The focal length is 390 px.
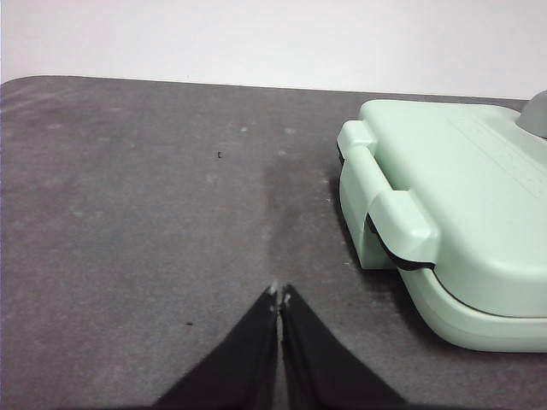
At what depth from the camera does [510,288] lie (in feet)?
0.622

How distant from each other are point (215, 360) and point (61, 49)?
720 mm

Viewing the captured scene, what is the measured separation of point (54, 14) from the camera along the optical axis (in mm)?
613

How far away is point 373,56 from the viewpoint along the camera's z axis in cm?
68.7

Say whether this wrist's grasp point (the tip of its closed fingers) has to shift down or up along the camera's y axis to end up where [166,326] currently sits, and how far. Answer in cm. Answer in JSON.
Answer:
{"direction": "down", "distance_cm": 4.8}

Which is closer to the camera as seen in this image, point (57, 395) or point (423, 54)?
point (57, 395)

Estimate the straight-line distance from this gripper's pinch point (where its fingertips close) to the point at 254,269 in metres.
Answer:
0.177

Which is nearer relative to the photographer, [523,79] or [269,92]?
[269,92]

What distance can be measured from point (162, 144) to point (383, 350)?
1.124ft

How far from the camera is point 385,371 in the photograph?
0.233m

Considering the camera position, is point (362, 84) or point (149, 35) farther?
point (362, 84)

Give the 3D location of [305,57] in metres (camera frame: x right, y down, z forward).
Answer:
(0.045, -0.258, 0.678)

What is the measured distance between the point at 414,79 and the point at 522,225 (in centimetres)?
56.4

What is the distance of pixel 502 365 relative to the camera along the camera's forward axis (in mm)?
242

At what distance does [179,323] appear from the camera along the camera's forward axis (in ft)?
0.822

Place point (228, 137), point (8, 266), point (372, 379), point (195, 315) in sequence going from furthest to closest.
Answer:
point (228, 137) > point (8, 266) > point (195, 315) > point (372, 379)

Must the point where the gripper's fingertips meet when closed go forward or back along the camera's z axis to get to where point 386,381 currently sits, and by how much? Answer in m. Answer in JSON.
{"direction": "forward", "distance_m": 0.105}

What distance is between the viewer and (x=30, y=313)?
0.816 feet

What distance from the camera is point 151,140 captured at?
18.68 inches

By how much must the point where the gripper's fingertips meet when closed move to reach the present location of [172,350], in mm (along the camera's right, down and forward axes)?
(-66, 58, 111)

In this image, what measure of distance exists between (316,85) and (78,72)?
1.349 ft

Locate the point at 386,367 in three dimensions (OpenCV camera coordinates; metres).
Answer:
(0.064, 0.098, 0.235)

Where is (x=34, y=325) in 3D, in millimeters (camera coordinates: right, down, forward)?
(-152, 75, 242)

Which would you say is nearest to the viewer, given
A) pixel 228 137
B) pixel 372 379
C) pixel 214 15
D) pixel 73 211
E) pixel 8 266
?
pixel 372 379

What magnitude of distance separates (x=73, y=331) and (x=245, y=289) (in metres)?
0.111

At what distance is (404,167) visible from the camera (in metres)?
0.275

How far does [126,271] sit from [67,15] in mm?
530
